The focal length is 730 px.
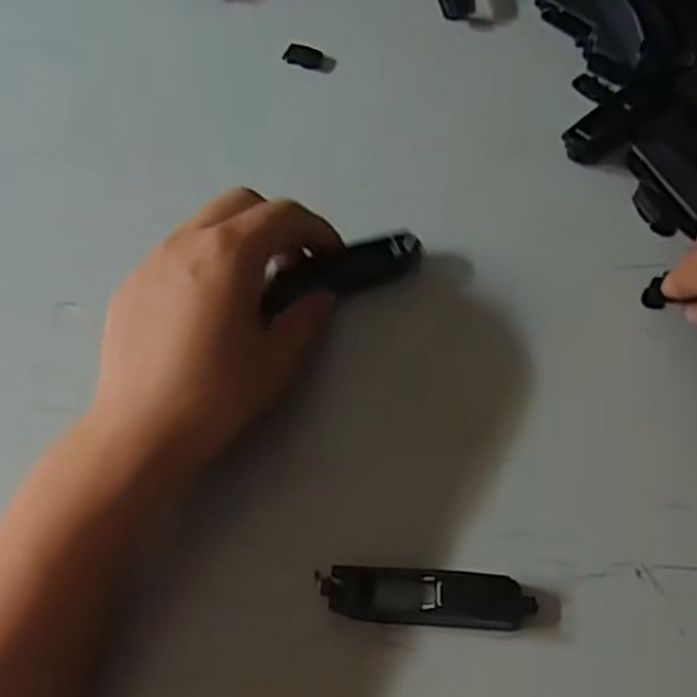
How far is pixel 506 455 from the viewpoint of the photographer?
0.993ft

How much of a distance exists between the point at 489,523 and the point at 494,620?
0.038 m

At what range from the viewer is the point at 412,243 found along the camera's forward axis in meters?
0.335

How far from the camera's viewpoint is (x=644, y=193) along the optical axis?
0.359 meters

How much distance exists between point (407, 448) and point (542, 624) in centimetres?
8.2

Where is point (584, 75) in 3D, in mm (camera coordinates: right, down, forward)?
(129, -149, 400)

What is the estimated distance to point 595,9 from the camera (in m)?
0.406

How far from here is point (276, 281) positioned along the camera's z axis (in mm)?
321

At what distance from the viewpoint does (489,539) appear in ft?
0.930

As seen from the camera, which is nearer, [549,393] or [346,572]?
[346,572]

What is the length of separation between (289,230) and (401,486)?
0.111 metres

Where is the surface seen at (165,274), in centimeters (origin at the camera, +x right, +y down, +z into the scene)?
(-6.5, -2.6, 26.1)

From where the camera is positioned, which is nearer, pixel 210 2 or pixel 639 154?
pixel 639 154

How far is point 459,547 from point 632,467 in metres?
0.095

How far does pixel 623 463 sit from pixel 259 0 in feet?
1.069

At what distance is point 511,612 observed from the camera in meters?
0.265

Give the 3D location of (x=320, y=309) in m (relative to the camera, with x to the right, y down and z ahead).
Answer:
(-0.012, -0.016, 0.307)

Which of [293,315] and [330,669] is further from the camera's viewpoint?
[293,315]

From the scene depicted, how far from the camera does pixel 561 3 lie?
0.417 metres

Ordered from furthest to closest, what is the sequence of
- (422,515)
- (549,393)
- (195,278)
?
1. (549,393)
2. (422,515)
3. (195,278)

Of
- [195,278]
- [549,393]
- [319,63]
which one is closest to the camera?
[195,278]

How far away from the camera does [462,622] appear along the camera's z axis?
26.1 cm

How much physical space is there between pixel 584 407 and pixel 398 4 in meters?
0.261
